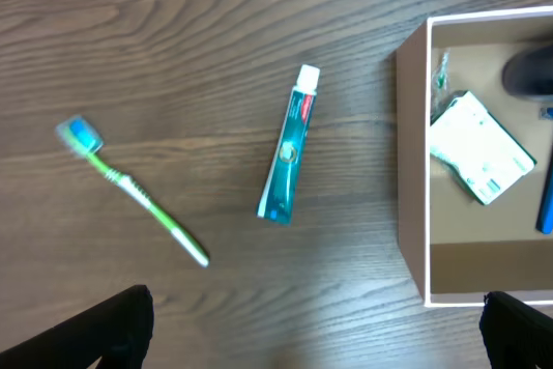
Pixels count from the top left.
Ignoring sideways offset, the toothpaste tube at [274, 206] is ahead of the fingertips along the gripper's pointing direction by 20.2 centimeters.
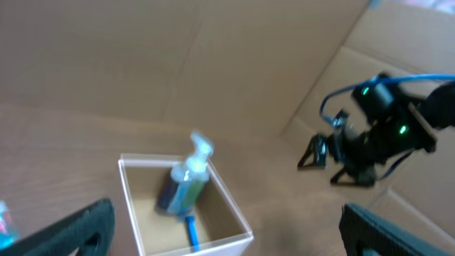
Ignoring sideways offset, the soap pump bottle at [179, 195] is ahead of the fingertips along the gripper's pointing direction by 26.3 centimeters.
